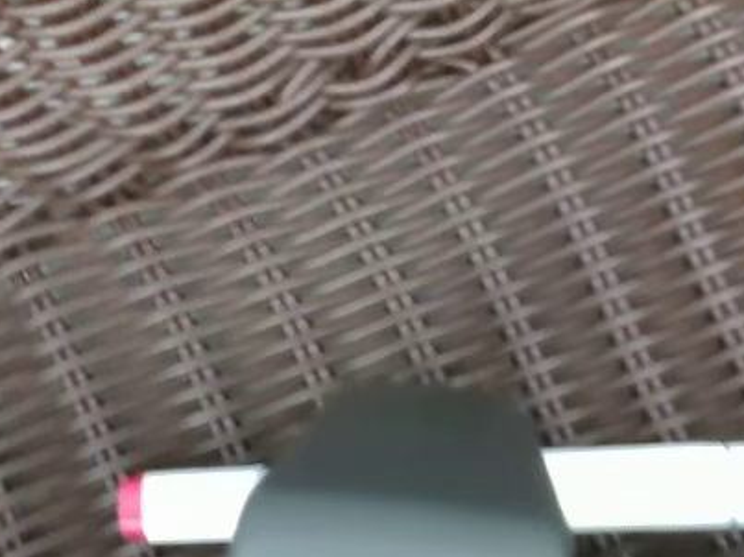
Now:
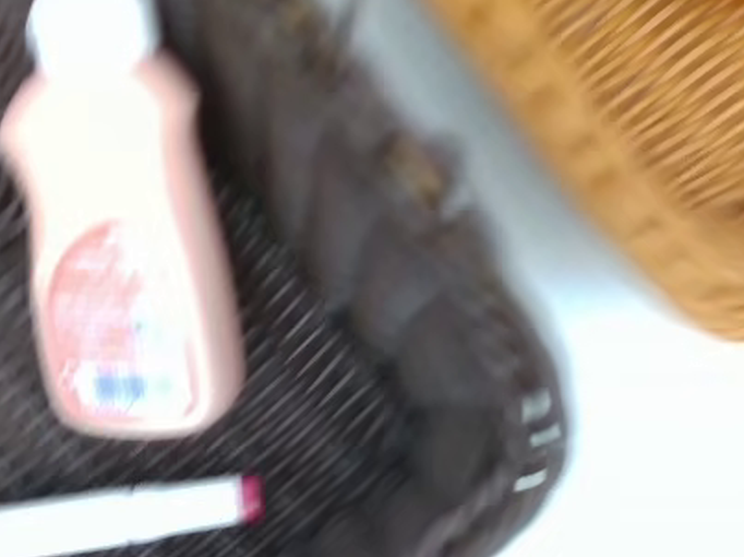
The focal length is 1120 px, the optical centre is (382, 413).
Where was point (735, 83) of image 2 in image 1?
out of view
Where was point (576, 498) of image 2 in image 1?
out of view
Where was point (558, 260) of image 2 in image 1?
out of view
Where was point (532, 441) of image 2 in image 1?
out of view
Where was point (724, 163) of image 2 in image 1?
out of view
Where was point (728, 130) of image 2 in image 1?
out of view
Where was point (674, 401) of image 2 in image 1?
out of view
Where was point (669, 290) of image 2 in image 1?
out of view
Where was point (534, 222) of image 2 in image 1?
out of view
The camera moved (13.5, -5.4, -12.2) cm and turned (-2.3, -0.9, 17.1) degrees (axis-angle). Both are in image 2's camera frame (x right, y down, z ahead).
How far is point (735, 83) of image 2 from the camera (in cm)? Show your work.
In image 1: out of view, so can't triangulate
Depth ≈ 35.5 cm
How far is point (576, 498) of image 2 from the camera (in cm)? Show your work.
In image 1: out of view, so can't triangulate
Depth ≈ 36.8 cm
